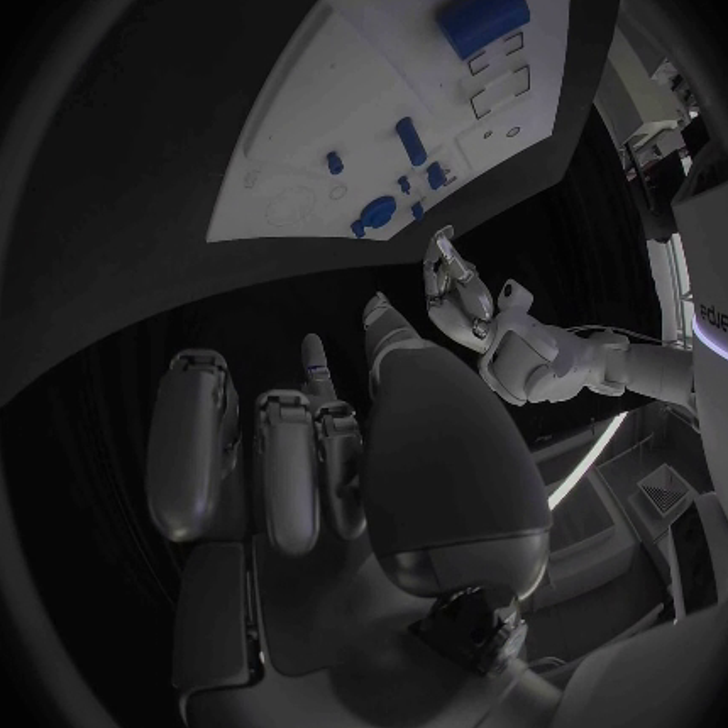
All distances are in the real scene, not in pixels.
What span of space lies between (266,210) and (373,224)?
18.2 cm

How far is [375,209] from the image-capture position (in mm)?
315

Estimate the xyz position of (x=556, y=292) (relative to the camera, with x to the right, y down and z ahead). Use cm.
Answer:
(112.3, -35.0, 102.3)

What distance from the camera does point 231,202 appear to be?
0.181 metres

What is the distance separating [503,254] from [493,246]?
0.067m

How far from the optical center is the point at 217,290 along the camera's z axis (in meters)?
0.318

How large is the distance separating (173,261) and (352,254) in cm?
36.7

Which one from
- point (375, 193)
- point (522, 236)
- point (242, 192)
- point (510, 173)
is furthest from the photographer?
point (522, 236)

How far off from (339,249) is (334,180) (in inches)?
8.15

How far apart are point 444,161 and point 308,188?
0.192 meters

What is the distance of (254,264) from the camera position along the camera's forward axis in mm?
322

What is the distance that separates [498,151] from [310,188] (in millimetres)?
298

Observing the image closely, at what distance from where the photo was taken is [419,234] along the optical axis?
1.813 ft

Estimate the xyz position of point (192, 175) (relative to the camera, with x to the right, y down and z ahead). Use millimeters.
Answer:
(-143, -127, 132)

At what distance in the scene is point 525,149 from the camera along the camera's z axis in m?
0.283

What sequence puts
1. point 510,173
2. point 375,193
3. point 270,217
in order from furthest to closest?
point 510,173 → point 375,193 → point 270,217

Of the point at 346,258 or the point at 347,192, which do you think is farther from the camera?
the point at 346,258

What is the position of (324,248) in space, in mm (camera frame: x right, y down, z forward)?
(-73, -172, 397)

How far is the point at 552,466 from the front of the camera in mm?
1605

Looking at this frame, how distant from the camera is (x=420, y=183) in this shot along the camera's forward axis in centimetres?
31.5

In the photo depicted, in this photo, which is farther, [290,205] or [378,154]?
[290,205]

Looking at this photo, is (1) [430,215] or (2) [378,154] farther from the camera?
(1) [430,215]

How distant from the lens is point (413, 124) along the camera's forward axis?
173mm
